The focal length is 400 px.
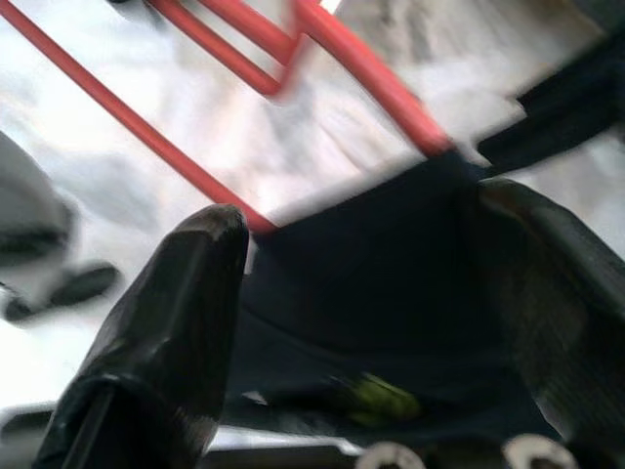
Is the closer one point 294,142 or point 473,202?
point 473,202

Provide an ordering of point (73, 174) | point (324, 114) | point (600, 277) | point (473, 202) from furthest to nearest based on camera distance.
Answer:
point (324, 114) > point (73, 174) > point (473, 202) > point (600, 277)

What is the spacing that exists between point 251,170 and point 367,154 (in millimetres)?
287

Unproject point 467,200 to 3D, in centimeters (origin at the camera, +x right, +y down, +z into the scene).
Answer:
(3.6, -0.7, 9.0)

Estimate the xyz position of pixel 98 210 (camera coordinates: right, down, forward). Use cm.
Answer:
(-43.2, -4.1, 79.6)

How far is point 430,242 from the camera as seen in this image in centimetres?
9.5

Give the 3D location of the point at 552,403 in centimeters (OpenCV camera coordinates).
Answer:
(4.1, 3.0, 6.7)

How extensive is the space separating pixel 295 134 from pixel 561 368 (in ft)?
3.016

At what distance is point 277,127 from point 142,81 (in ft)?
1.070

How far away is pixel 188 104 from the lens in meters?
0.910

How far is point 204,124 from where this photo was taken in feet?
2.966

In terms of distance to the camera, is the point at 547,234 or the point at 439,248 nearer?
the point at 547,234

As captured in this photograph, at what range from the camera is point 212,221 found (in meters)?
0.079

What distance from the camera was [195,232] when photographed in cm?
7.4

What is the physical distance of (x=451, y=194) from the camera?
0.092 m

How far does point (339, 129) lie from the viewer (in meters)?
0.974

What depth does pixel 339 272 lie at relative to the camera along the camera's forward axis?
0.107 meters

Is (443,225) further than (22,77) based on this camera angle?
No

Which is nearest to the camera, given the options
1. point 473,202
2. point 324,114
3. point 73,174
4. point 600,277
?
point 600,277

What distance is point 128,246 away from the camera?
0.785 meters

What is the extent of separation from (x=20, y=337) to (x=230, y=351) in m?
0.802

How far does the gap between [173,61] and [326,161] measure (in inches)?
17.25

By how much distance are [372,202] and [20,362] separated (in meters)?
0.809
